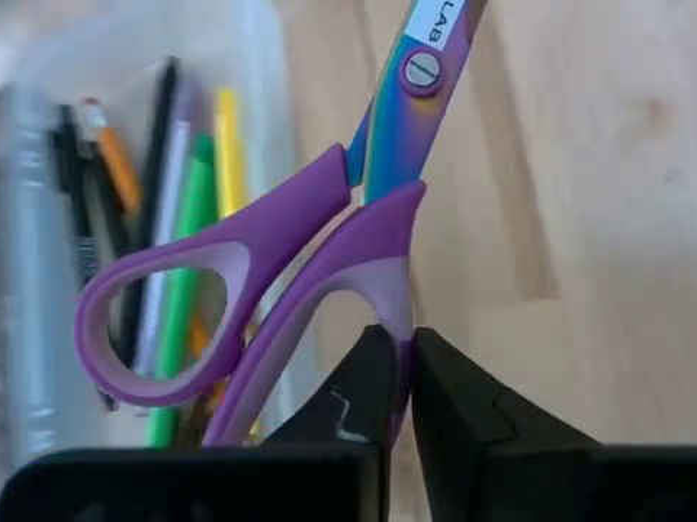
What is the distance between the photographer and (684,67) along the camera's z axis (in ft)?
0.413

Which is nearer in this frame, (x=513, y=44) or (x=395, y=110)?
(x=395, y=110)

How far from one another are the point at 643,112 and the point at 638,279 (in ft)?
0.154

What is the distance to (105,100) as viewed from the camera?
22.5cm

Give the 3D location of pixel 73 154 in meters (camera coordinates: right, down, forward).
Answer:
(-0.129, -0.050, 0.221)

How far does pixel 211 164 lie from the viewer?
0.194 meters

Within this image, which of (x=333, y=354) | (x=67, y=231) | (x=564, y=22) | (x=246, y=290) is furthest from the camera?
(x=67, y=231)

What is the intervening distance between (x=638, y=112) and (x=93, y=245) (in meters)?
0.226

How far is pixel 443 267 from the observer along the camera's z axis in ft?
0.511

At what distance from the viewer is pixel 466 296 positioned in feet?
0.498

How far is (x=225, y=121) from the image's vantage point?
18.7 centimetres

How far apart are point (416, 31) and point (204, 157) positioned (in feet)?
0.367

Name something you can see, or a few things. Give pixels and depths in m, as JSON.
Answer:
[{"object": "scissors", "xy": [388, 296], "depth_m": 0.103}]

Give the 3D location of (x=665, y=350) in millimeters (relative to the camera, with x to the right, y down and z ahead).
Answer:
(86, 24, 125)

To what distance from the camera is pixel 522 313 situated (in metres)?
0.143

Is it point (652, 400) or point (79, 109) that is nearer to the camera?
point (652, 400)

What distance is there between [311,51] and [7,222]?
8.46 inches

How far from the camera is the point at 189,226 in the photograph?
0.618 feet
